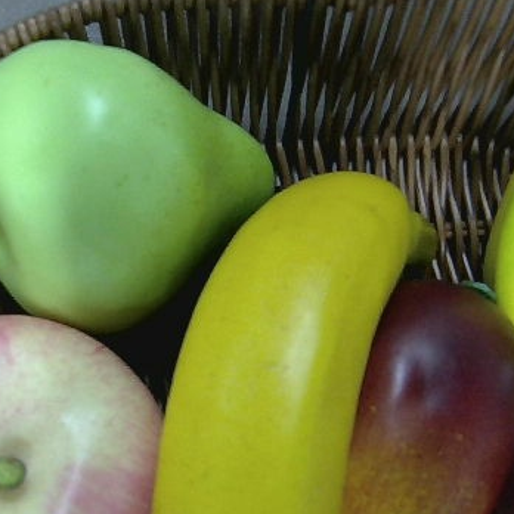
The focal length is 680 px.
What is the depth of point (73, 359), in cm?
15.4
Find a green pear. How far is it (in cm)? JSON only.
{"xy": [108, 180], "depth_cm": 14.9}
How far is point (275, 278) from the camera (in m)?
0.145
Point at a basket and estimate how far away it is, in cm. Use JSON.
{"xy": [412, 84], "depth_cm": 21.1}
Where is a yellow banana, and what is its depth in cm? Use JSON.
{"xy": [281, 328], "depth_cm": 14.0}
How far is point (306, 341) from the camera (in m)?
0.139
